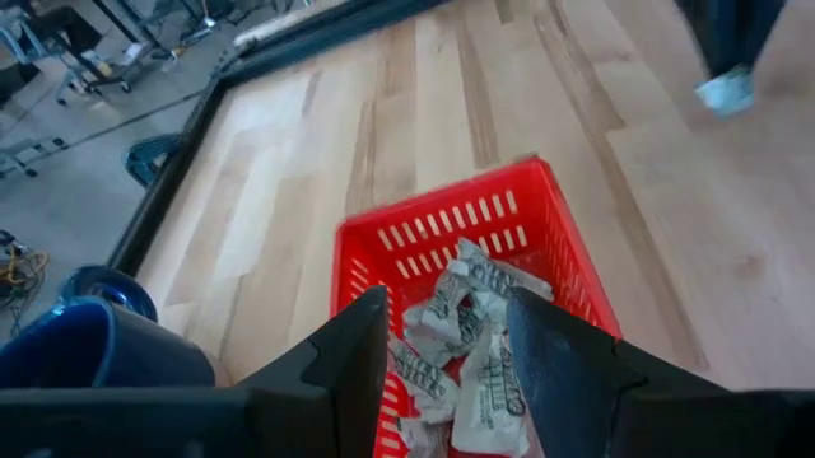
**Is the direct distance between the dark blue mug at (92, 345) and the gripper's fingertips over 5 inches? True or false?**
true

**For a robot that picked up the shallow square red plastic bin at (502, 209), which way would it carry it to reach the dark blue mug at (92, 345), left or right in the frame?**
left

**Up or down in the image: which way must the shallow square red plastic bin at (502, 209) move to reach the dark blue mug at (92, 345)?**
down

